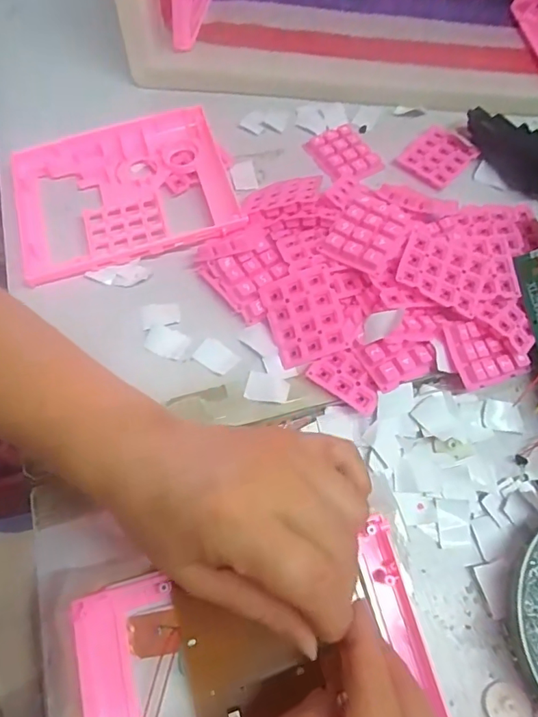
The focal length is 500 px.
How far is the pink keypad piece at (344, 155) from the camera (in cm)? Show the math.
Edges: (323, 133), (364, 178)
Physical span: about 5.4 cm
Span in pixels = sqrt((364 - 323)^2 + (178 - 133)^2) = 61 px
Distance = focal length * physical span / span in pixels = 500 * 5.4 / 61 = 44.3 cm
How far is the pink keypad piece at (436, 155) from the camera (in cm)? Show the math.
Edges: (415, 177), (461, 134)
Physical span: about 5.5 cm
Span in pixels = sqrt((461 - 415)^2 + (177 - 134)^2) = 63 px
Distance = focal length * physical span / span in pixels = 500 * 5.5 / 63 = 43.7 cm
